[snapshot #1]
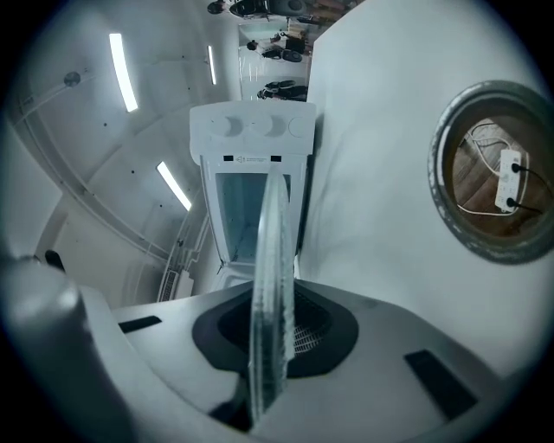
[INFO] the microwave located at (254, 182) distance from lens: 0.520 m
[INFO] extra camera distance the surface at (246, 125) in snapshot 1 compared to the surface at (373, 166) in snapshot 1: 0.108 m
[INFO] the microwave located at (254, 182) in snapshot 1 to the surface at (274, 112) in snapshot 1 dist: 0.349 m
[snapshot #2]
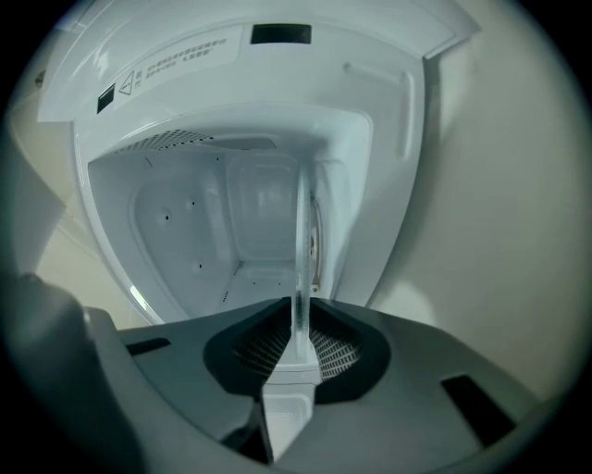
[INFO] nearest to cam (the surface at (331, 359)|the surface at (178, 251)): the surface at (331, 359)
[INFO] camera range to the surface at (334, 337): 0.073 m
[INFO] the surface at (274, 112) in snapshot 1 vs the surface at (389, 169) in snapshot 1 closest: the surface at (389, 169) in snapshot 1
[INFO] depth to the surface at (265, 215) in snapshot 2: 0.319 m
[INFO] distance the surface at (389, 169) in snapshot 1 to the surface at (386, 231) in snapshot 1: 0.042 m
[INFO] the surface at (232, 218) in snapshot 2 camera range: 0.312 m
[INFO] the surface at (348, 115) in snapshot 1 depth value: 0.113 m
